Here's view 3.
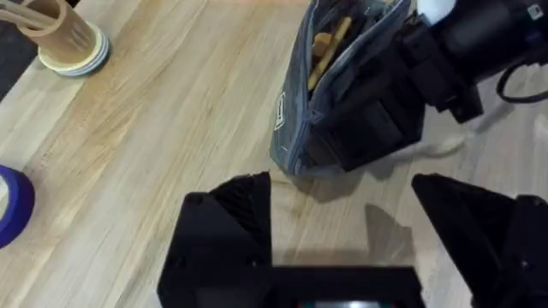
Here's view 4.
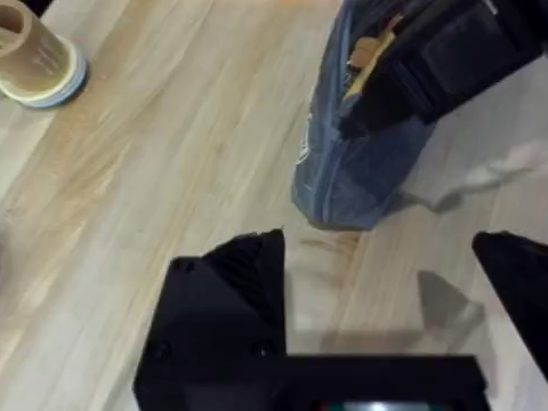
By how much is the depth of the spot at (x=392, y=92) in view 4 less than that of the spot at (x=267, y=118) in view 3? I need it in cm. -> 18.6 cm
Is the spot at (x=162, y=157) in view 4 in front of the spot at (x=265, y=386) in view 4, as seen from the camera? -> No
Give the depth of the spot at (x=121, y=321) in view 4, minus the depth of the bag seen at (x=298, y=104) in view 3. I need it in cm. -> 5.1 cm
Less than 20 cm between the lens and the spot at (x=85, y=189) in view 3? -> No
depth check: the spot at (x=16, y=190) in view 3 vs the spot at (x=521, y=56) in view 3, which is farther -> The spot at (x=16, y=190) in view 3
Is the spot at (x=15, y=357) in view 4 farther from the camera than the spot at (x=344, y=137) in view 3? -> Yes
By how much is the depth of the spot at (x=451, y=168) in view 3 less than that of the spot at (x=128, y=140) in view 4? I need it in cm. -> 6.1 cm
